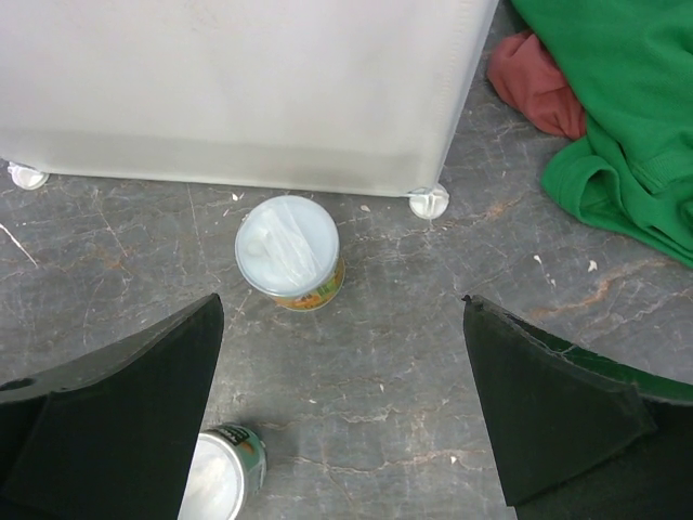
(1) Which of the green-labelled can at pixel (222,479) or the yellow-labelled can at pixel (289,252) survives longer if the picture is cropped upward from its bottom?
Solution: the yellow-labelled can
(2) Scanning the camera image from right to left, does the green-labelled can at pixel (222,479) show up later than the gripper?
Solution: yes
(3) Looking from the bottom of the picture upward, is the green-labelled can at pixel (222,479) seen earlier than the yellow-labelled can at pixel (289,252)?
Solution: yes
